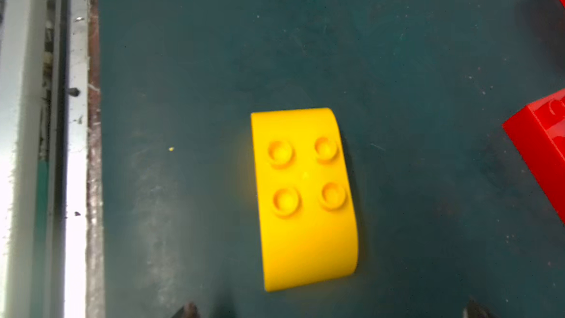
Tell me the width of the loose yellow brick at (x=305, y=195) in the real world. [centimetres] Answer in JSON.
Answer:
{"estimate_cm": 3.1}
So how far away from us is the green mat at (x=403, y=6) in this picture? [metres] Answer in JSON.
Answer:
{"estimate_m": 0.183}
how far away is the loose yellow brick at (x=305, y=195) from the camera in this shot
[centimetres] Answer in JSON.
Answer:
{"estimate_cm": 10.9}
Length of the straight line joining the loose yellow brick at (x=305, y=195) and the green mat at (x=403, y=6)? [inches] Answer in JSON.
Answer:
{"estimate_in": 4.9}
